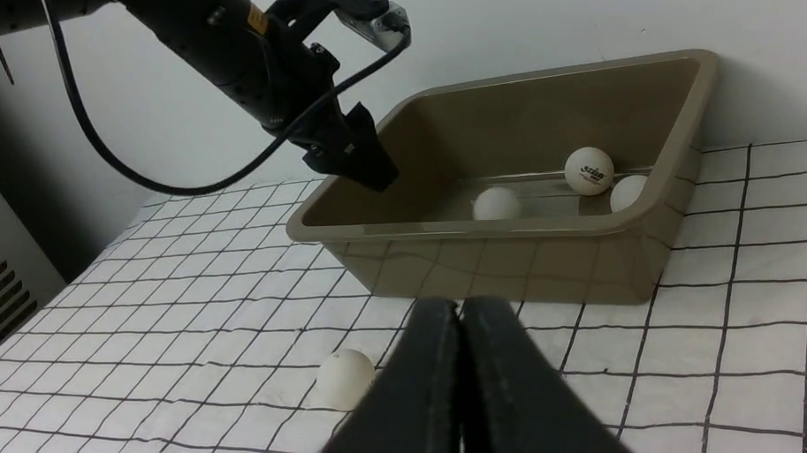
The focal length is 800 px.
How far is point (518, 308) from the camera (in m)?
0.582
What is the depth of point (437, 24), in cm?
72.3
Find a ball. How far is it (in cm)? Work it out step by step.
Location: (588, 169)
Endpoints: (572, 188), (606, 154)
Span in the image = √((606 − 572)² + (188 − 154)²) = 48 px
Physical span ≈ 3.9 cm
Depth = focal length × physical span ÷ span in the image = 800 × 3.9 ÷ 48 = 65.0 cm
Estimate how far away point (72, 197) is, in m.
1.150
